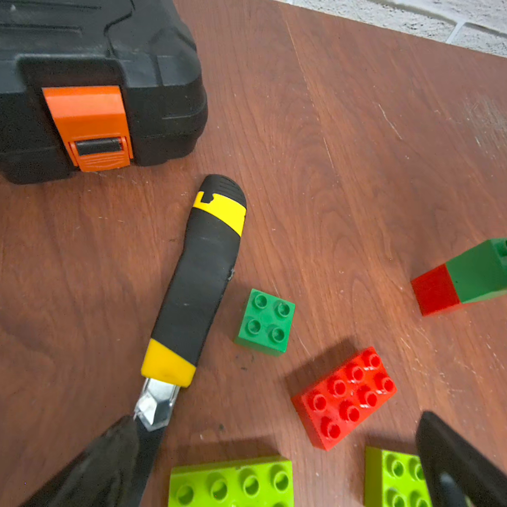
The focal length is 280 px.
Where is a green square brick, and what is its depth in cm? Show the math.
Pixel: (265, 320)
Edges: (243, 316), (290, 331)
Size in pixels = √((290 - 243)² + (331 - 316)²) = 49 px
Actual size ≈ 3.0 cm
Depth = focal length · actual size / size in pixels = 280 · 3.0 / 49 = 17.1 cm
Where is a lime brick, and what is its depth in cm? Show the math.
Pixel: (232, 482)
Edges: (170, 481), (293, 481)
Size in pixels = 293 - 170 = 123 px
Actual size ≈ 6.2 cm
Depth = focal length · actual size / size in pixels = 280 · 6.2 / 123 = 14.1 cm
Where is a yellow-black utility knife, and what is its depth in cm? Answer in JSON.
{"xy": [196, 282], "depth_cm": 18.0}
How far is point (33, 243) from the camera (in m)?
0.176
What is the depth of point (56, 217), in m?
0.185
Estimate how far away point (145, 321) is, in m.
0.178
